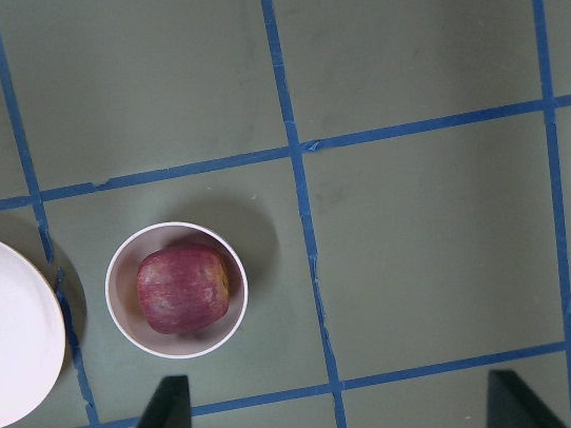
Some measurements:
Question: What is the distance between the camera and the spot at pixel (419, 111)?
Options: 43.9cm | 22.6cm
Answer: 43.9cm

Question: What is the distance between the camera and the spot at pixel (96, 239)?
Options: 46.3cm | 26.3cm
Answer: 46.3cm

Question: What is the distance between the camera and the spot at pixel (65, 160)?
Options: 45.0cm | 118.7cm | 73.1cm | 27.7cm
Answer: 45.0cm

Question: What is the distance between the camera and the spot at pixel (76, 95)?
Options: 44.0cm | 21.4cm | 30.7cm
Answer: 44.0cm

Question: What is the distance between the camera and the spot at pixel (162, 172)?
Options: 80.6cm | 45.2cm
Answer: 45.2cm

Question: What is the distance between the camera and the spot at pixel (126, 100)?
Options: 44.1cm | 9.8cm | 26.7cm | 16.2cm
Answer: 44.1cm

